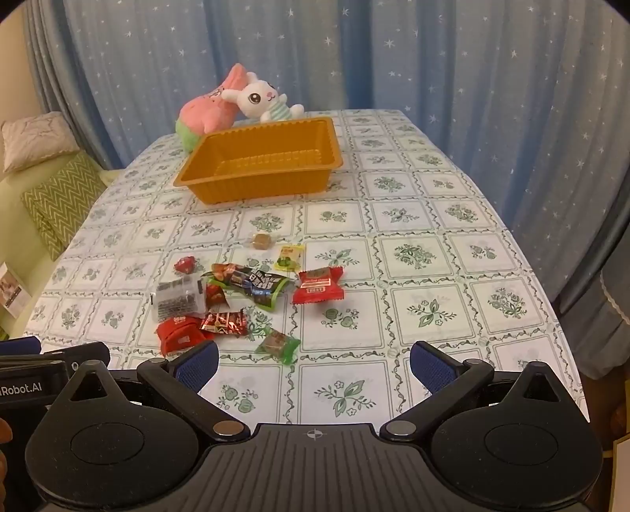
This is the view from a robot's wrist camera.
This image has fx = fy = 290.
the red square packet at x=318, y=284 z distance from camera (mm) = 300
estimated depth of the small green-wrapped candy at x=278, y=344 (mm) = 278
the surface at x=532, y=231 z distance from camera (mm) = 1019
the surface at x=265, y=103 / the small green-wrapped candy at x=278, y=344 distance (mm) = 577
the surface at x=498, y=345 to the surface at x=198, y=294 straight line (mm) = 323
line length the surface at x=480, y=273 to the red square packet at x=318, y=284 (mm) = 209
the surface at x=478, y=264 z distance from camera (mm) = 341
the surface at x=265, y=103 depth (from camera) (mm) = 607
